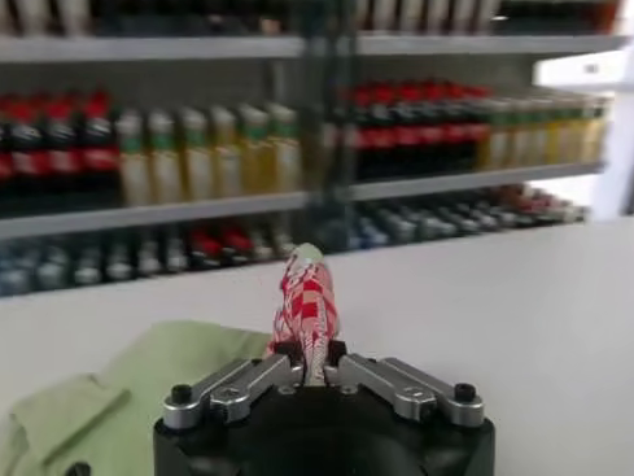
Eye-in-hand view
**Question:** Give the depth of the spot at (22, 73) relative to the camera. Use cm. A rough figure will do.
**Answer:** 108

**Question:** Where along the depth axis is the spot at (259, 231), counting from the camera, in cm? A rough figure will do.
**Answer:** 125

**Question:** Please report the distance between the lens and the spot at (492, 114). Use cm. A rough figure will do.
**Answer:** 123

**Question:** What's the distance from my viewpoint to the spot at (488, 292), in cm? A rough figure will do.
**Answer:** 49

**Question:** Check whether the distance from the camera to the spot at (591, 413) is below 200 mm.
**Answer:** no

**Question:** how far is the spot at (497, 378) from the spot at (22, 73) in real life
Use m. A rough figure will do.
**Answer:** 1.30

